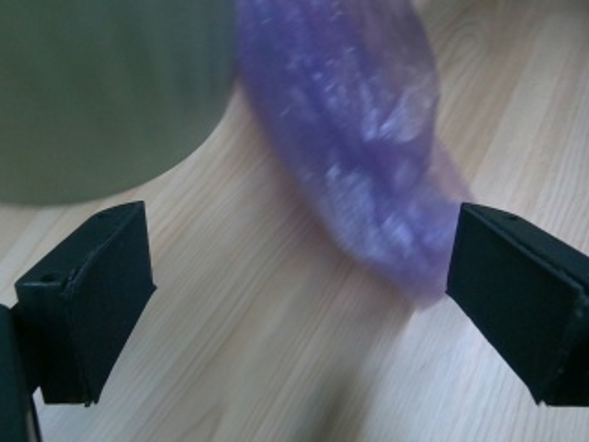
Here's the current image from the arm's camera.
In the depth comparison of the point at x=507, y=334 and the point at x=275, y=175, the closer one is the point at x=507, y=334.
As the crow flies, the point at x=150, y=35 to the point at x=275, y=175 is 8.1 cm.
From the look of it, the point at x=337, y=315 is 15.2 cm from the camera.
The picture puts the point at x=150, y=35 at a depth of 12.7 cm.
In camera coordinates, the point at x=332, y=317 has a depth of 15.2 cm.
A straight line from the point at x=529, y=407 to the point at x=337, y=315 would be 7.0 cm long.
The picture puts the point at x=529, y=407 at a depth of 13.9 cm.
